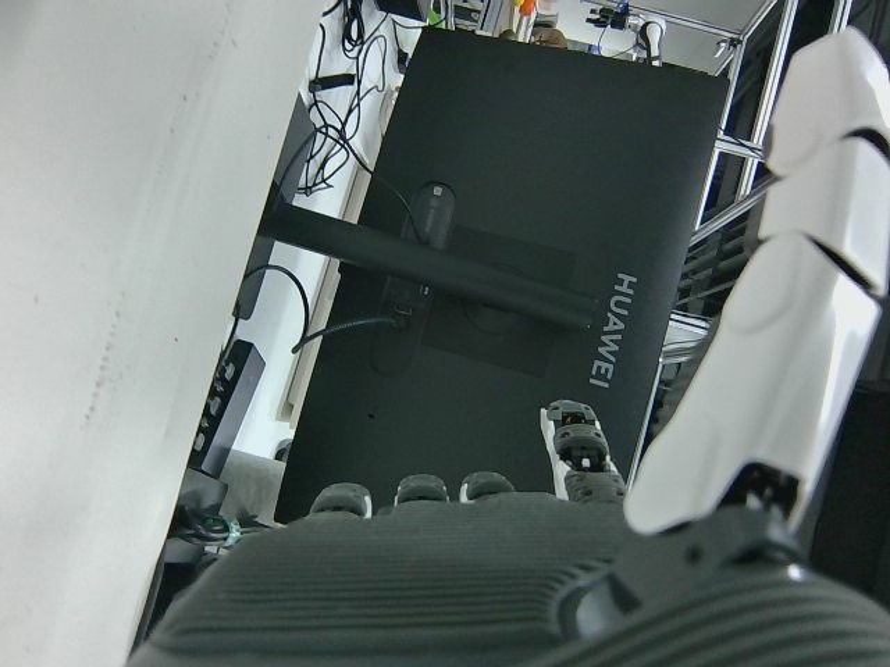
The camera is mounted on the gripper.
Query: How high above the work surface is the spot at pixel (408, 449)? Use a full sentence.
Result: The spot at pixel (408, 449) is 13.0 centimetres above the work surface.
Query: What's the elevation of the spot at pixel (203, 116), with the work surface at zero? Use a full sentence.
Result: The spot at pixel (203, 116) is 0.0 centimetres above the work surface.
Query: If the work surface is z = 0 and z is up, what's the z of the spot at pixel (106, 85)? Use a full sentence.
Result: Relative to the work surface, the height of the spot at pixel (106, 85) is 0.0 centimetres.
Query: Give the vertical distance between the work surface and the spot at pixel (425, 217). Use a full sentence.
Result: Relative to the work surface, the height of the spot at pixel (425, 217) is 8.6 centimetres.
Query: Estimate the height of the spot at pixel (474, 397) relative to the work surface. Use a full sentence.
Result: Relative to the work surface, the height of the spot at pixel (474, 397) is 17.7 centimetres.
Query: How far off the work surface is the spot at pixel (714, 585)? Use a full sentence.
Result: Measured up from the work surface, the spot at pixel (714, 585) is at 20.7 centimetres.
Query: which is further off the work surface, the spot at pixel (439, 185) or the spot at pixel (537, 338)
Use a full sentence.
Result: Of the spot at pixel (439, 185) and the spot at pixel (537, 338), the spot at pixel (537, 338) is higher.
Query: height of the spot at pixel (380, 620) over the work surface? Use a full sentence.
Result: Relative to the work surface, the height of the spot at pixel (380, 620) is 17.6 centimetres.
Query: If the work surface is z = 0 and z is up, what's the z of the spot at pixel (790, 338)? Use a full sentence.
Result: The spot at pixel (790, 338) is 21.2 centimetres above the work surface.
